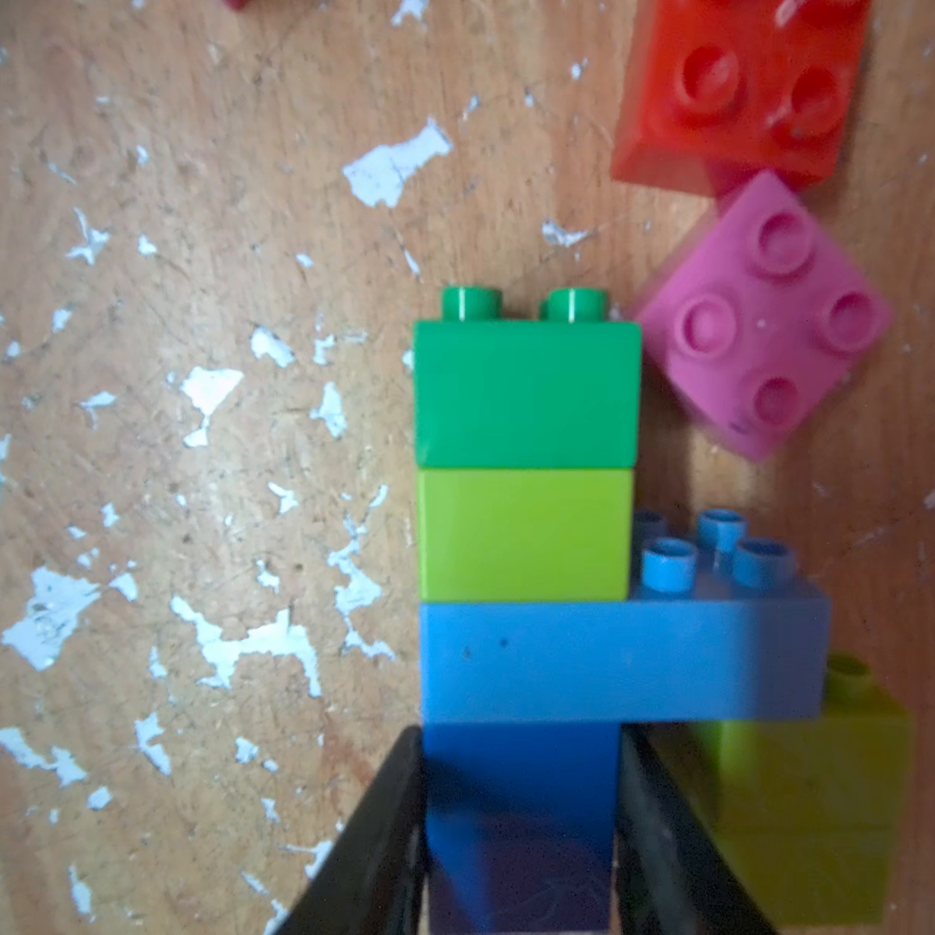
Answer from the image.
### How long is the lime plastic brick near [520, 534] please?
approximately 3.1 centimetres

### What does the lime plastic brick near [520, 534] measure across?
approximately 1.8 centimetres

### Looking at the picture, what's the actual width of the pink square brick near [760, 316]?
approximately 3.3 centimetres

